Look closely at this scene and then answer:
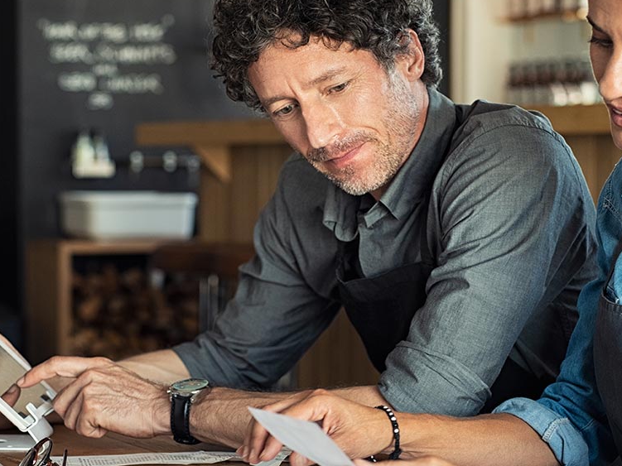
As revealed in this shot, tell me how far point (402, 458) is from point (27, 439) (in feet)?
1.88

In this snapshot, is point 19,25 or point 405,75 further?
point 19,25

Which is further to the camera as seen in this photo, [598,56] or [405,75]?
[405,75]

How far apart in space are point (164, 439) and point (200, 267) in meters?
2.26

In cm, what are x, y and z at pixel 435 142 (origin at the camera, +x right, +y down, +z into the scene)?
(19, -14, 224)

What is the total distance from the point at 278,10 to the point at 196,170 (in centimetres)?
480

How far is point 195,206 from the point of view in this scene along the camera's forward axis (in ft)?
22.1

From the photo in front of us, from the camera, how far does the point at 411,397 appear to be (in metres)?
1.95

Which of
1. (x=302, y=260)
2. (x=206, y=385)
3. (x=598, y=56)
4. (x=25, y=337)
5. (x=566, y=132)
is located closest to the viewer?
(x=598, y=56)

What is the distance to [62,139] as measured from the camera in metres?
6.69

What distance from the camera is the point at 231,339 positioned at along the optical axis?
8.02ft

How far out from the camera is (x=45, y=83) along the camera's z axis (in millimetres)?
6652

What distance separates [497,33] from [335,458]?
6.43 m

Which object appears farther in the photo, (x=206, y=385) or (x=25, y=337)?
(x=25, y=337)

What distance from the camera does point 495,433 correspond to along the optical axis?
1.77m

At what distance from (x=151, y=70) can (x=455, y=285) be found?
200 inches

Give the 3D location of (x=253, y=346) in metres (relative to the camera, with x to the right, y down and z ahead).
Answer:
(-0.10, 0.19, 2.44)

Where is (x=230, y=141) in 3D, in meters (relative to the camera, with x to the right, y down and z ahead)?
(-0.25, -0.28, 4.51)

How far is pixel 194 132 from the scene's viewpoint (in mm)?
4640

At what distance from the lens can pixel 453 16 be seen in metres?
7.60

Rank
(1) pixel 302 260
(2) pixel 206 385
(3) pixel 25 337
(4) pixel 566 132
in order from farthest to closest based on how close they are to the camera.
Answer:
1. (3) pixel 25 337
2. (4) pixel 566 132
3. (1) pixel 302 260
4. (2) pixel 206 385

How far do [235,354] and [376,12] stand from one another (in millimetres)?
646

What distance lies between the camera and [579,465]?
5.99ft
